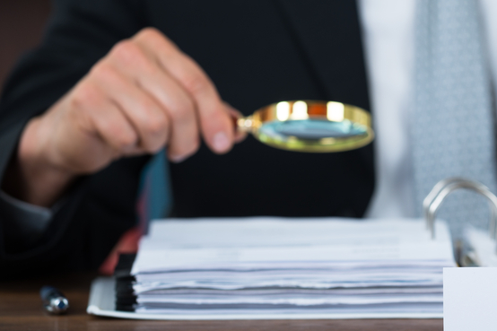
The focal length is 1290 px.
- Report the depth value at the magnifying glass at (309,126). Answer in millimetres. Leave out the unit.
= 1020
